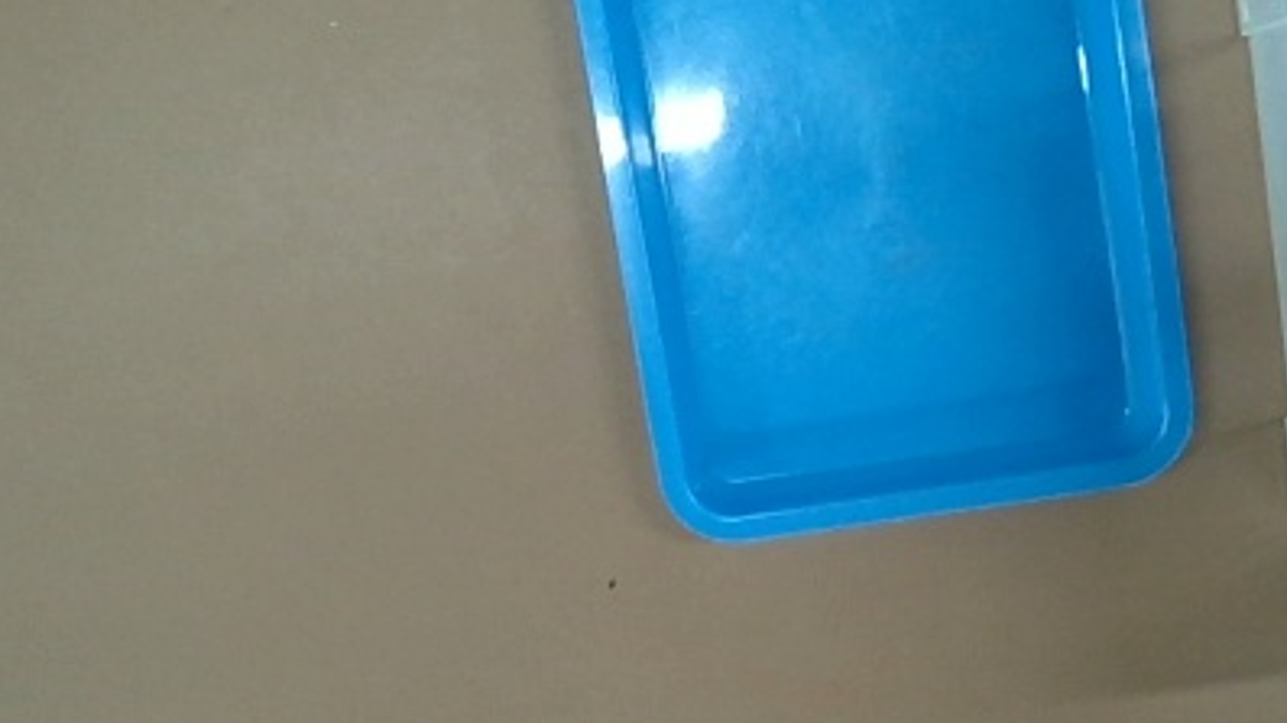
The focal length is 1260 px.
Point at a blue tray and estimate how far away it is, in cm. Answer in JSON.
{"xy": [863, 37], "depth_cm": 62.3}
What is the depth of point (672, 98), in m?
0.633
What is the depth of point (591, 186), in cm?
64.4
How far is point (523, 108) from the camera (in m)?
0.641
